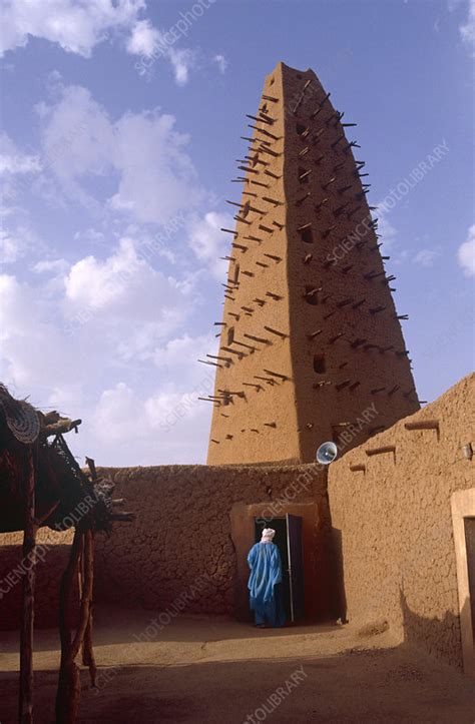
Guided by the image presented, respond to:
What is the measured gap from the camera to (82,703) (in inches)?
254

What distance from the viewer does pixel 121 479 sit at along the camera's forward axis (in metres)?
12.9

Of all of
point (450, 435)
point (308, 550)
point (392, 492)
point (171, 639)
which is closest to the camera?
point (450, 435)

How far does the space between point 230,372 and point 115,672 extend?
12.4 metres

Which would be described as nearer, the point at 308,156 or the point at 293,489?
the point at 293,489

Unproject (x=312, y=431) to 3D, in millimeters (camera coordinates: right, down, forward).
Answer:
(1926, 1784, 16547)

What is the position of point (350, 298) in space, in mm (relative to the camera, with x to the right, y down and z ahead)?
(3348, -1875, 19047)

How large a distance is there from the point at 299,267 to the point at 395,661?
12669 mm

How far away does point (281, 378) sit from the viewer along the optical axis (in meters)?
17.3

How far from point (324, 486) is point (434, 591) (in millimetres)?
6130

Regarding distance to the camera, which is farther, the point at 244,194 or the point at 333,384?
the point at 244,194

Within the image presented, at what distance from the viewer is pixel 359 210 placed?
21094mm

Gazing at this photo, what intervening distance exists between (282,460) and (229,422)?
3.25 m

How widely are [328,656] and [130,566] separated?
16.9 ft

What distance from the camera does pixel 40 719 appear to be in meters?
5.82

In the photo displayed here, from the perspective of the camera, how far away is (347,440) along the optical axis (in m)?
17.2

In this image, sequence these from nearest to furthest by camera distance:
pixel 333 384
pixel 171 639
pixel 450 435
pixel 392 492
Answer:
pixel 450 435
pixel 392 492
pixel 171 639
pixel 333 384

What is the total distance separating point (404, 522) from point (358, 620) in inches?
123

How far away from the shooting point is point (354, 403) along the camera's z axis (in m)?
17.7

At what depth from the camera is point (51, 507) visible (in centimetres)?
598

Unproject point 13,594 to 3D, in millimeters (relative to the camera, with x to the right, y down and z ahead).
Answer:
(-3691, 3832, 10570)

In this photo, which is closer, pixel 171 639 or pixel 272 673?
pixel 272 673

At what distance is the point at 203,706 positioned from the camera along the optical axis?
20.1 feet
